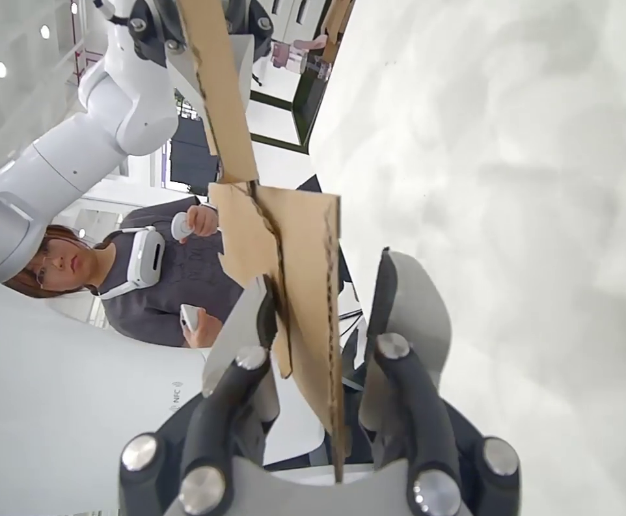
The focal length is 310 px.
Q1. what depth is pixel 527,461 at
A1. Around 19.9 centimetres

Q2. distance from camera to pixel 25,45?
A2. Around 450.8 centimetres

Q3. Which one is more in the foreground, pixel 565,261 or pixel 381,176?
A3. Pixel 565,261

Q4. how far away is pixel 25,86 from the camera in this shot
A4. Around 471.3 centimetres

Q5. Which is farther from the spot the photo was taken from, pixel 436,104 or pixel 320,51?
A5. Pixel 320,51

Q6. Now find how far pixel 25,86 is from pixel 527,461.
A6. Around 699.7 centimetres

